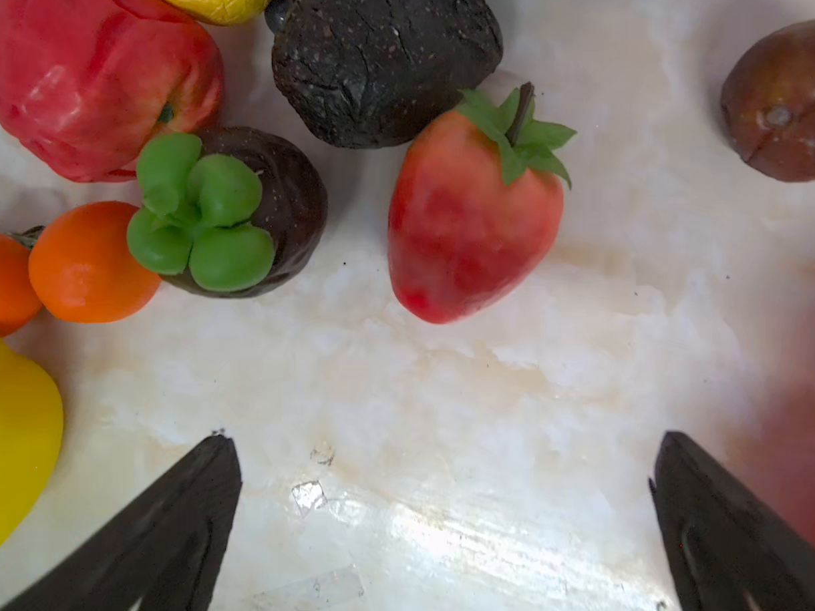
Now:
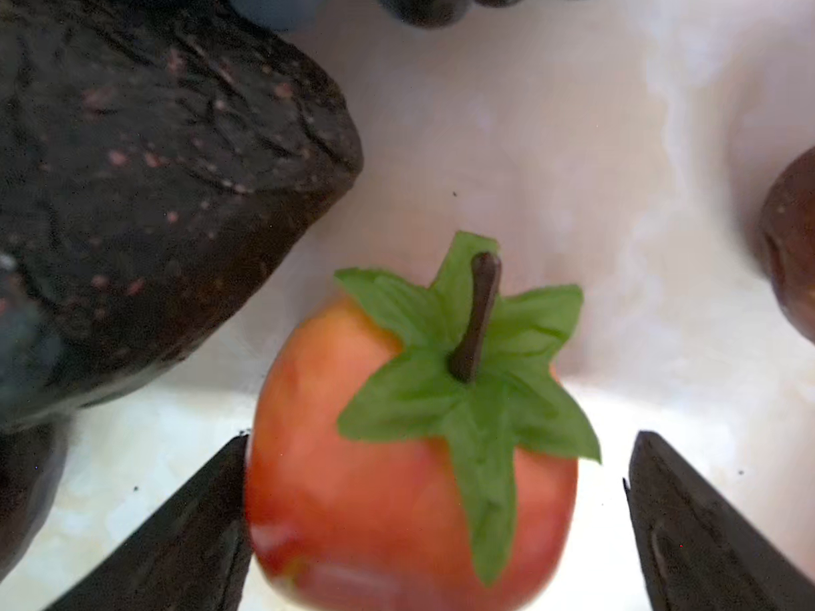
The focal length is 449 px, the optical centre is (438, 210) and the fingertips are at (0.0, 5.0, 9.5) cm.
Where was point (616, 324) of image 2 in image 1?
[640, 173]
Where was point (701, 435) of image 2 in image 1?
[698, 248]
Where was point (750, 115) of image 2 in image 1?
[713, 54]
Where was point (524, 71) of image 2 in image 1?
[582, 29]
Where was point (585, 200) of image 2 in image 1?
[617, 99]
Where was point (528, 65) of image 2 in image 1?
[585, 26]
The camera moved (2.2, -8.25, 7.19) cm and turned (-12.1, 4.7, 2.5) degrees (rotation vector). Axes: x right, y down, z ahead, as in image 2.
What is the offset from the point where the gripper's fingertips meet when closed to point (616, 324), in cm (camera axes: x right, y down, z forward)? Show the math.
Match in image 1: (640, 173)
Lens distortion: small
With the camera's turn undone = (640, 173) rotated by (12.1, -4.7, -2.5) degrees = (601, 69)
Parallax in y = 69 - 324 = -255 px
Pixels from centre = 69 - 210 = -141 px
Depth = (focal length * move down - pixels from centre * move ahead) / parallax = (449 * (-8.25) - (-141) * 7.19) / (-255) = (-3704.25 - (-1013.79)) / (-255) = -2690.46 / (-255) = 10.6 cm
Right of the camera: about 4.2 cm
Down from the camera: about 2.5 cm
Offset = (right, down, depth) - fingertips = (4.2, 2.5, 10.6) - (0.0, 5.0, 9.5) = (4.2, -2.5, 1.1) cm
Would closing now pinch that exact spot? no
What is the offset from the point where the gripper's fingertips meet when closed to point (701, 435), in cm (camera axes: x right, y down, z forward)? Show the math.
Match in image 1: (698, 248)
Lens distortion: small
With the camera's turn undone = (698, 248) rotated by (12.1, -4.7, -2.5) degrees = (652, 143)
Parallax in y = 143 - 435 = -292 px
Pixels from centre = 143 - 210 = -67 px
Depth = (focal length * move down - pixels from centre * move ahead) / parallax = (449 * (-8.25) - (-67) * 7.19) / (-292) = (-3704.25 - (-481.73)) / (-292) = -3222.52 / (-292) = 11.0 cm
Right of the camera: about 6.5 cm
Down from the camera: about 5.2 cm
Offset = (right, down, depth) - fingertips = (6.5, 5.2, 11.0) - (0.0, 5.0, 9.5) = (6.5, 0.2, 1.5) cm
Would closing now pinch that exact spot? no
